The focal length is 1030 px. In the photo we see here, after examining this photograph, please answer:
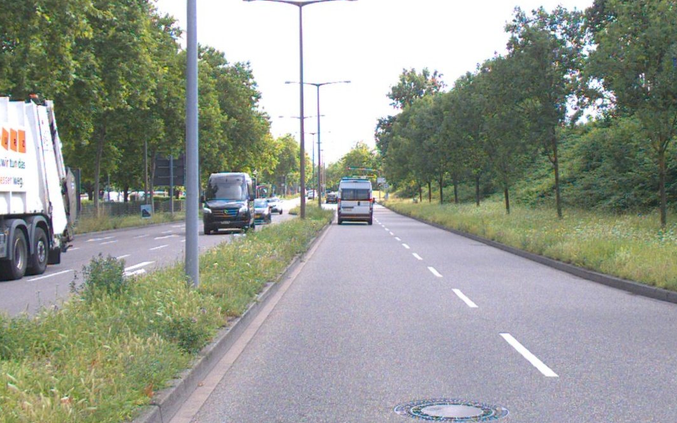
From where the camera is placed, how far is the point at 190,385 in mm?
7996

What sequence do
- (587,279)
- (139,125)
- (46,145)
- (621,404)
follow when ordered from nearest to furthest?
(621,404), (587,279), (46,145), (139,125)

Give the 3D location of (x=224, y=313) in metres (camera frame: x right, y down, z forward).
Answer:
(-1.26, 1.08, 11.63)

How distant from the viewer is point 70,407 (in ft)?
22.2

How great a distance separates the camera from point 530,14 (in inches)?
1800

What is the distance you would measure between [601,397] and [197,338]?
3.58 meters

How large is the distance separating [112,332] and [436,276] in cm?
1231

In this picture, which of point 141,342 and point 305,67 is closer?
point 141,342

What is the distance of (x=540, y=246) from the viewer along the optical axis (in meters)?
27.3

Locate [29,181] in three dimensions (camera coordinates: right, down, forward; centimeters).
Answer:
(-622, -57, 2126)

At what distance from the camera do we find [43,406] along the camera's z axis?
20.2 feet

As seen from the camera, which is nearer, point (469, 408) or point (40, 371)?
point (40, 371)

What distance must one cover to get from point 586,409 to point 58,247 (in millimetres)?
17503

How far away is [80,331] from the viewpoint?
9.69m

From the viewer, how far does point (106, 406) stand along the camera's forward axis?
6796mm

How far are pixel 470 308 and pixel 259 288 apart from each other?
305cm

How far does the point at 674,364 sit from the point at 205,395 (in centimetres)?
452

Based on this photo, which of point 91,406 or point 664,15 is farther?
point 664,15

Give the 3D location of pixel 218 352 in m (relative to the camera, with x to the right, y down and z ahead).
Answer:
(-1.08, 1.22, 9.46)

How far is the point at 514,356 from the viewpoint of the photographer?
10.3 metres

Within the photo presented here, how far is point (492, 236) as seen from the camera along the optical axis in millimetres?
36792

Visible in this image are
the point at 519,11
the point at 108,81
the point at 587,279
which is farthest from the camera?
the point at 519,11

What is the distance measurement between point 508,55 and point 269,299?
33.3 m
